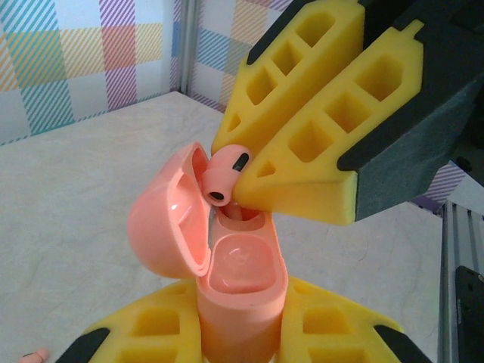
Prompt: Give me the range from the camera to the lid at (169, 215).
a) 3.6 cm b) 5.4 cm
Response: b

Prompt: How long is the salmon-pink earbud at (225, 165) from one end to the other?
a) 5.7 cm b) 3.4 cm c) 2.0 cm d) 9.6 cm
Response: c

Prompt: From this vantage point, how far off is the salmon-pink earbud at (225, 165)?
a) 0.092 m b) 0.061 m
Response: a

